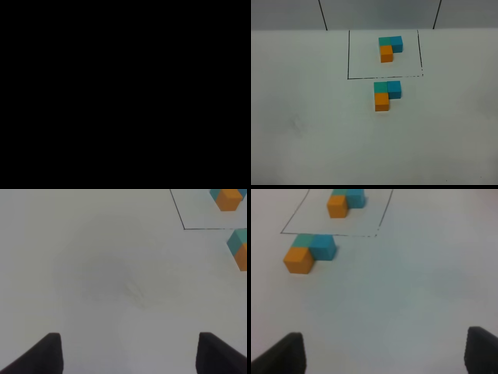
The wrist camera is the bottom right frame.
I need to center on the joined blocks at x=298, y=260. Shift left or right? left
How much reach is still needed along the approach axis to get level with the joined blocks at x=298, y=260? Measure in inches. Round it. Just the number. 14
